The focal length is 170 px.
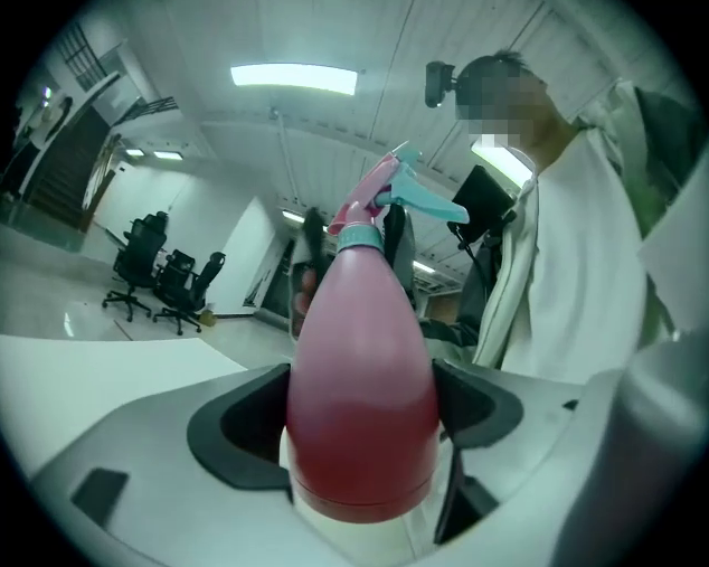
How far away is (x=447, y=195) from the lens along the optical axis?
4.354 feet

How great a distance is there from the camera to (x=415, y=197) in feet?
0.334

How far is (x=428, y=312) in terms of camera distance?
4.470m

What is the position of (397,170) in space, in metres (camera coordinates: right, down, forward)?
(0.032, -0.084, 0.109)

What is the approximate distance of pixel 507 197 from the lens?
0.440ft

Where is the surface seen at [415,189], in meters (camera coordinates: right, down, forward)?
(0.042, -0.064, 0.103)

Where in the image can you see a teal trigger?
(429, 202)

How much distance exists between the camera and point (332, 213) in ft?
8.130

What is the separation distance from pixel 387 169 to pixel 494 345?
0.170m

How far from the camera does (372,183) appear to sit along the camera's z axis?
111 mm

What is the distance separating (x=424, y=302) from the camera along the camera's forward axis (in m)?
4.564

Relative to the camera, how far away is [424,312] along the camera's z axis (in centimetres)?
456.9
